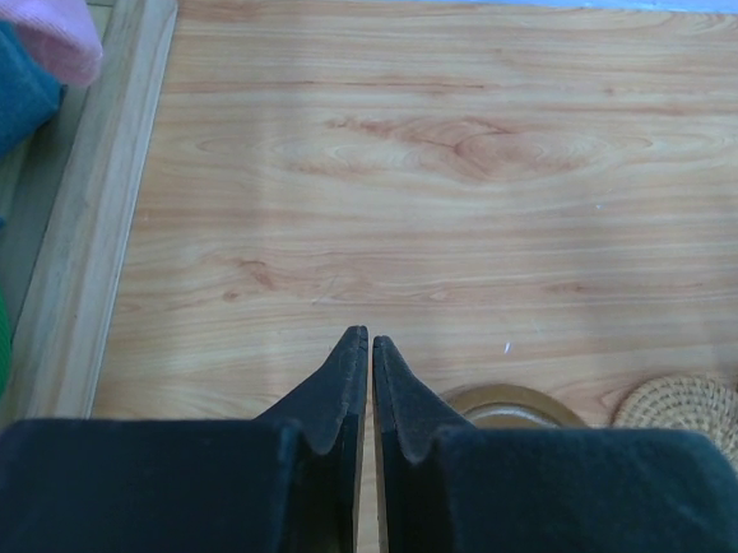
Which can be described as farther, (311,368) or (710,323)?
(710,323)

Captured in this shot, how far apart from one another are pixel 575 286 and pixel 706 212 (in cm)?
12.5

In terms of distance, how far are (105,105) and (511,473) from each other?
0.284 m

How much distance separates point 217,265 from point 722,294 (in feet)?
1.014

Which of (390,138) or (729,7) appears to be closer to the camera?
(390,138)

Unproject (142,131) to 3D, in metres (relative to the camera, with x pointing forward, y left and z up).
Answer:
(0.298, 0.136, 0.087)

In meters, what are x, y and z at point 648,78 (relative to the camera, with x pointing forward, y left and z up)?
(0.394, -0.223, 0.158)

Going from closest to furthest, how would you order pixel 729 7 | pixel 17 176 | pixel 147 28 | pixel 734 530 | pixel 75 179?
pixel 734 530, pixel 75 179, pixel 17 176, pixel 147 28, pixel 729 7

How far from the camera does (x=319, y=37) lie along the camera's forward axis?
1.222 feet

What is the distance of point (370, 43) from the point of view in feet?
1.230

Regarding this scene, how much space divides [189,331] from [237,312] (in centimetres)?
2.7

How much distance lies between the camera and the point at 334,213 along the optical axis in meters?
0.304

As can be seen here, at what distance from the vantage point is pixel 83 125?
246 mm

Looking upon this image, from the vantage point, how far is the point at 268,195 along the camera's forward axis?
11.97 inches

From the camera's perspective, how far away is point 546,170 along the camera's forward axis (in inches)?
13.34

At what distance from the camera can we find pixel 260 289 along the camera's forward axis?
27.6 centimetres

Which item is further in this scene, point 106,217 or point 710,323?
point 710,323

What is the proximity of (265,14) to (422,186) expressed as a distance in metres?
0.189

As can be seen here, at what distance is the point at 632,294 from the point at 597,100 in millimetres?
164

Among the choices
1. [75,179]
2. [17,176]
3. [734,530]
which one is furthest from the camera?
[17,176]

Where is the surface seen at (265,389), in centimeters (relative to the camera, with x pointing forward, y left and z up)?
(25.2, 5.2, -5.7)

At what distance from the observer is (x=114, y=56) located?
0.887 feet

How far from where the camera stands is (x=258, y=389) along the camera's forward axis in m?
0.252
